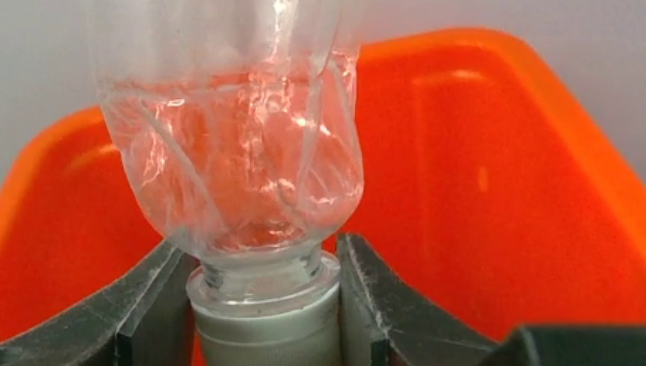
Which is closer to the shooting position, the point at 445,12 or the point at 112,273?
the point at 112,273

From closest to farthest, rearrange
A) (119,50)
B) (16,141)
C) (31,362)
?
(31,362) → (119,50) → (16,141)

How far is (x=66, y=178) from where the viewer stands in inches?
14.30

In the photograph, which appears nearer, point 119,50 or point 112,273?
point 119,50

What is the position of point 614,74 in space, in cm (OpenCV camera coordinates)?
(20.9, -7.8, 45.0)

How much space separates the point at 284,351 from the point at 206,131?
1.74 inches

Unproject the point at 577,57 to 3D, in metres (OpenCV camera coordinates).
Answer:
(0.179, -0.089, 0.441)

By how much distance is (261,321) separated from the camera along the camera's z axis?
11.4 centimetres

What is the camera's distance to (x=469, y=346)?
0.261 ft

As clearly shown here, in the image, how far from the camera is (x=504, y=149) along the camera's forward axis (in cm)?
35.6

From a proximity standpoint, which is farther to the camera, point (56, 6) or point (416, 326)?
point (56, 6)

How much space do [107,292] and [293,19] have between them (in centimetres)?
5.6

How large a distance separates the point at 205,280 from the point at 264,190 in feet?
0.079

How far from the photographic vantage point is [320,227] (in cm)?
11.5

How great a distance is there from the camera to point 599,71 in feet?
1.468

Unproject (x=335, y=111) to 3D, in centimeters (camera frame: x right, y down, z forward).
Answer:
(0.2, -1.3, 11.3)

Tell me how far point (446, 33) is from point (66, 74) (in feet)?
0.897

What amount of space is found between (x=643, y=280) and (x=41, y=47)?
0.399m

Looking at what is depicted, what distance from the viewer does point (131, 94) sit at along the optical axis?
0.106m

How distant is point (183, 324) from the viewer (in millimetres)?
119

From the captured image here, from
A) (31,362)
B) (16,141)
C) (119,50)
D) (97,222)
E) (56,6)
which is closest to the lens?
(31,362)

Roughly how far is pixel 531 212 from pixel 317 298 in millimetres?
236

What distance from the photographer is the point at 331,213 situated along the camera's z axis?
11.6 centimetres
